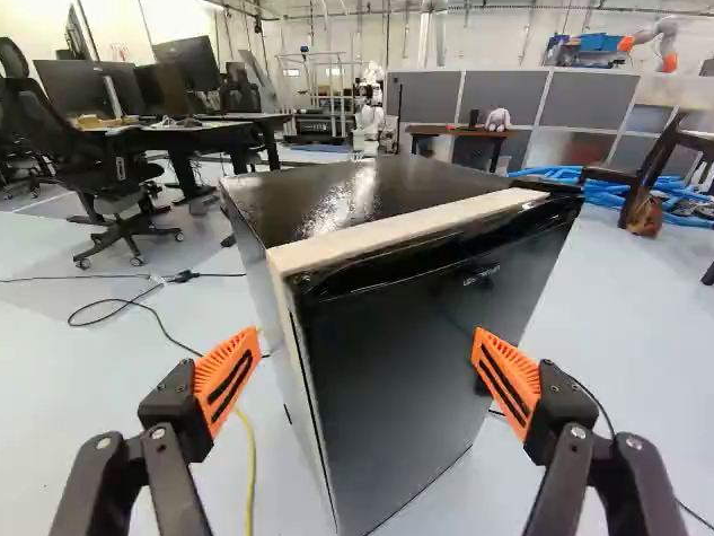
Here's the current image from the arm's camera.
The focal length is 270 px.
What is the distance between the camera and the fridge at column 407, row 363, in cm? A rough figure will do. -> 35
What's the distance from my viewpoint to the surface at column 640, row 413, in cm? A rough figure will do. -> 90
Does the surface at column 403, row 196 or the surface at column 547, row 167 sit farther from the camera? -> surface at column 547, row 167
So how far away from us is the surface at column 408, row 458 in this picture, in cm? A rough figure will do. -> 53
How far is the surface at column 425, row 252 from me, looking through this camera, in cm? A rough figure will do. -> 29
For this image, is the camera closer to the surface at column 652, row 202 or not, when compared with the surface at column 353, row 395? (yes/no) -> no
Find the real distance, not the image one, between the surface at column 408, row 458 and the fridge at column 407, row 363. Measure in cm. A rough figure will do. -> 32
